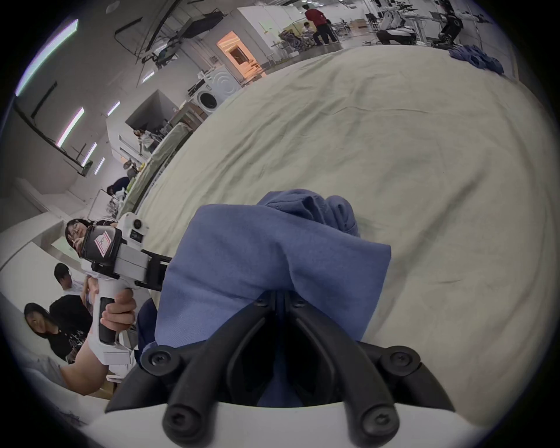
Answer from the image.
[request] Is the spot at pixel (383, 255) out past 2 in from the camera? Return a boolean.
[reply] True
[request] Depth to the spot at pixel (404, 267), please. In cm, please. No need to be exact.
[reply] About 9 cm
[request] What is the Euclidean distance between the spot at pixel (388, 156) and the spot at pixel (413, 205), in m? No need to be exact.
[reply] About 0.06 m
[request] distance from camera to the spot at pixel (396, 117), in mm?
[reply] About 145 mm
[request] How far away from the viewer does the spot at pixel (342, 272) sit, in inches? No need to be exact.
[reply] About 3 in
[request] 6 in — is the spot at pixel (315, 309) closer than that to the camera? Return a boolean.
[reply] True
